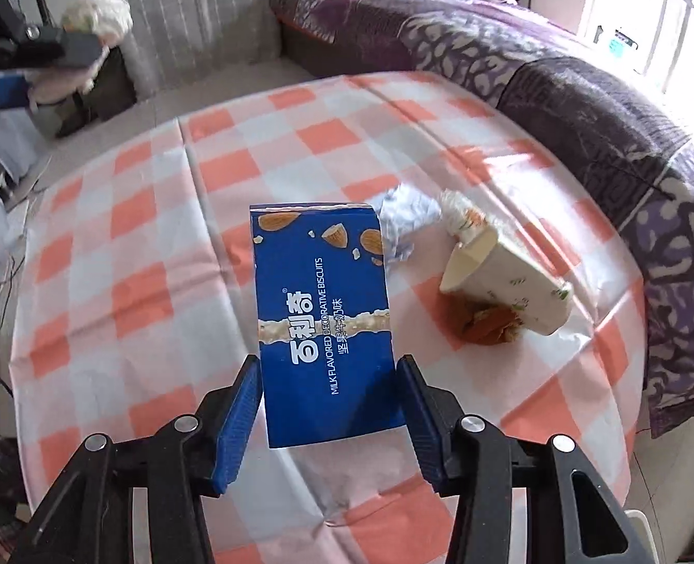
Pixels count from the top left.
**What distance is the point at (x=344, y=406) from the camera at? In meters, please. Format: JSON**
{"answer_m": 0.109}

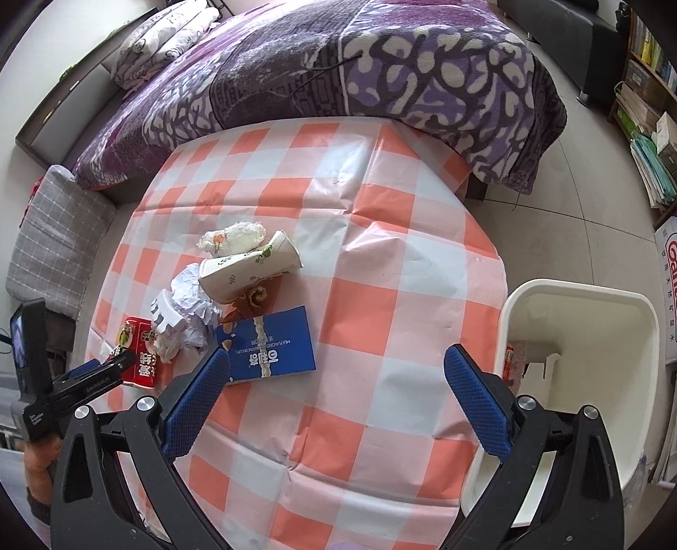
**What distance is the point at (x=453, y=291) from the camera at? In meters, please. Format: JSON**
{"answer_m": 0.201}

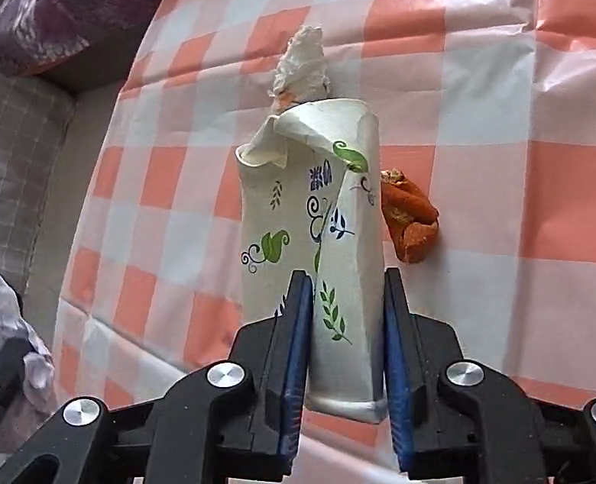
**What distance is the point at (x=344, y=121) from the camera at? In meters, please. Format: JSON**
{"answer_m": 0.122}

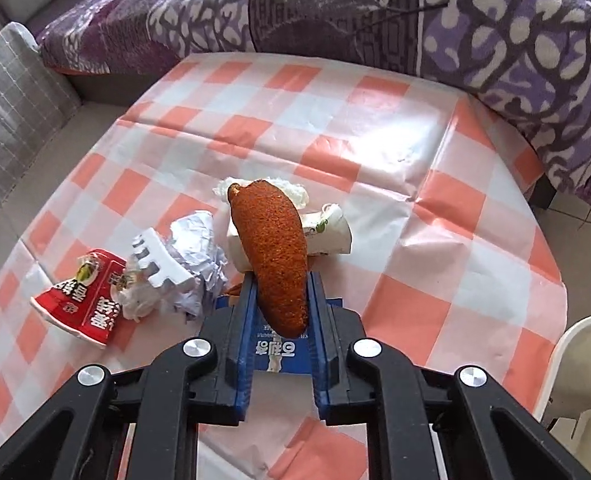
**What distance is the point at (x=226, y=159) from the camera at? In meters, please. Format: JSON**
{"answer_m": 0.343}

